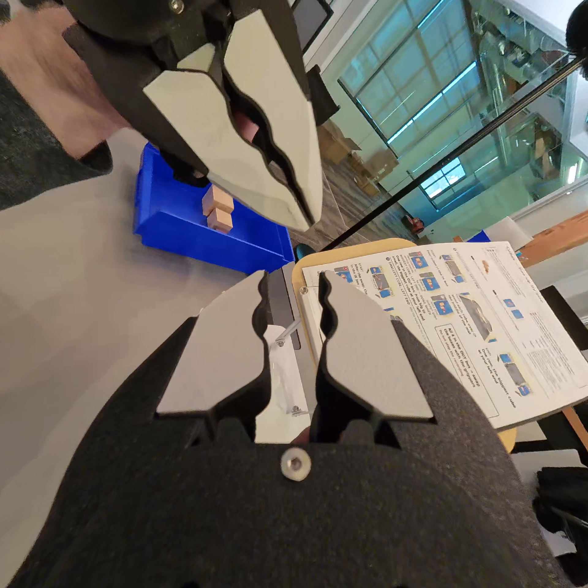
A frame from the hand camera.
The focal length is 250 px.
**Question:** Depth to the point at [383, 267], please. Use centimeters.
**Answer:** 41 cm

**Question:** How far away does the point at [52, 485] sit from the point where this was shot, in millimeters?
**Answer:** 241 mm

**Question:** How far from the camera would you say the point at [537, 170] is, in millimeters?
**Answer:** 3916 mm

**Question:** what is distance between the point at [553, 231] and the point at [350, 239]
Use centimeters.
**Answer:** 194 cm

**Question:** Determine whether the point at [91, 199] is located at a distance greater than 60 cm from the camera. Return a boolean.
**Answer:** False

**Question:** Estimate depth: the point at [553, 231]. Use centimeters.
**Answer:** 191 cm

